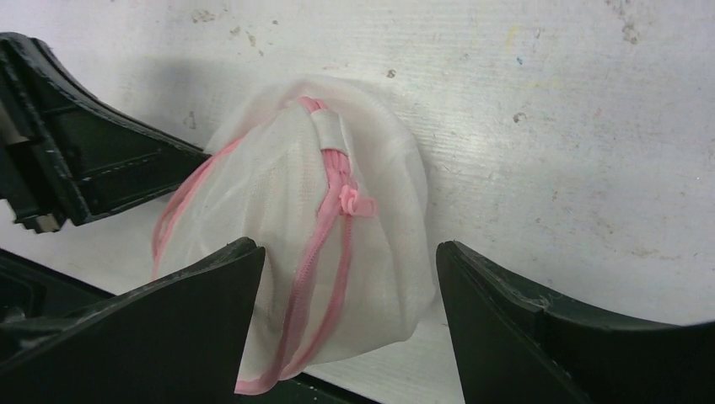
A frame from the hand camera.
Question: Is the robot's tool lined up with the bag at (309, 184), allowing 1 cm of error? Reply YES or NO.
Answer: NO

